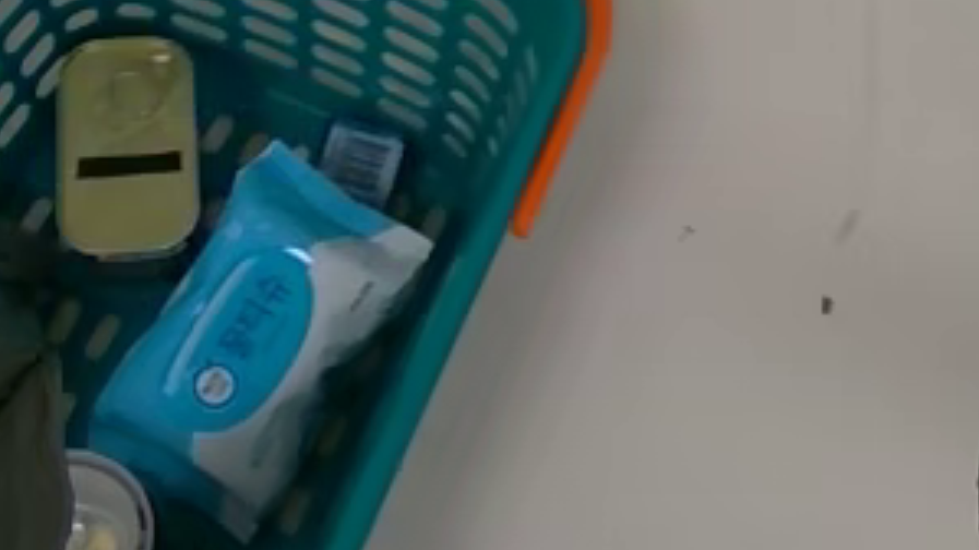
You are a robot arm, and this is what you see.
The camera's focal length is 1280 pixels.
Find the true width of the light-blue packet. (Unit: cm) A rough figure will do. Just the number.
7

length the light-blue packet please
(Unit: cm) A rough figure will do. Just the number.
14

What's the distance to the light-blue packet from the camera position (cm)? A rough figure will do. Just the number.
51

